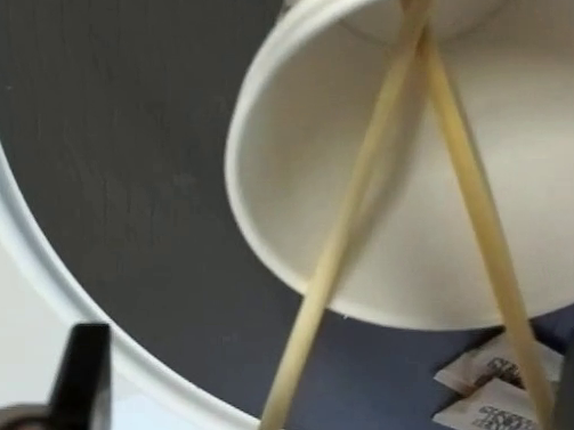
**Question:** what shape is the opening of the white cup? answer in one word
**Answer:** round

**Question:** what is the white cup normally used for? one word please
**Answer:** drinking

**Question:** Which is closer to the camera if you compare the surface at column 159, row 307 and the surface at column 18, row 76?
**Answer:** The surface at column 18, row 76

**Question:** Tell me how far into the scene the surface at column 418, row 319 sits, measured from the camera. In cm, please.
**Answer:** Approximately 18.8 cm

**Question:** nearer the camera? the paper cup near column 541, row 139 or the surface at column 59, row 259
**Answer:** The paper cup near column 541, row 139

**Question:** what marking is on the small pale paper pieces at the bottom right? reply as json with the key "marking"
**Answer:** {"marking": "dark printed characters"}

